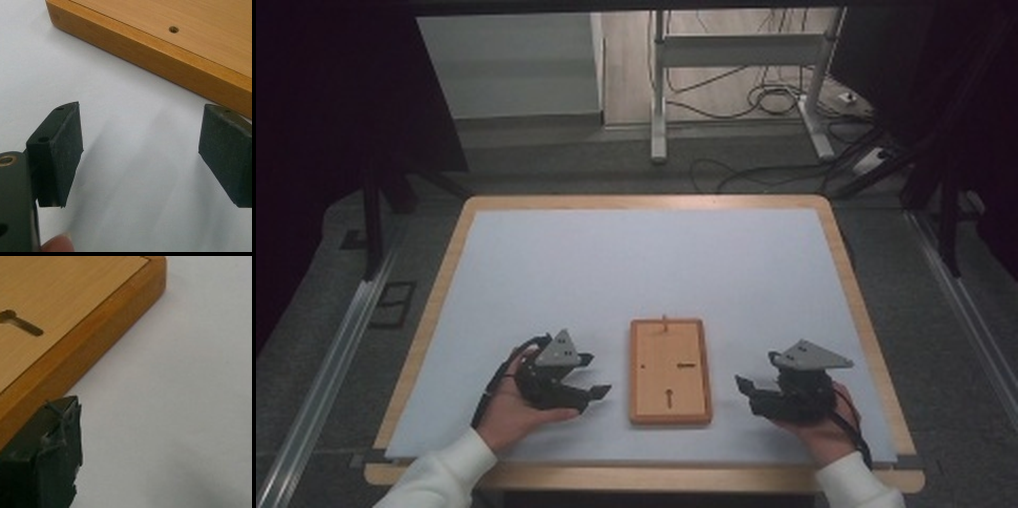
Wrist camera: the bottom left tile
* **farther one between point (205, 468) and point (77, 324):** Point (77, 324).
* **point (85, 472) vs point (90, 371) farther:** Point (90, 371).
* **range point (205, 468) to point (192, 477):** 0.007 m.
* **which nearer point (192, 477) or point (191, 381):** Point (192, 477).
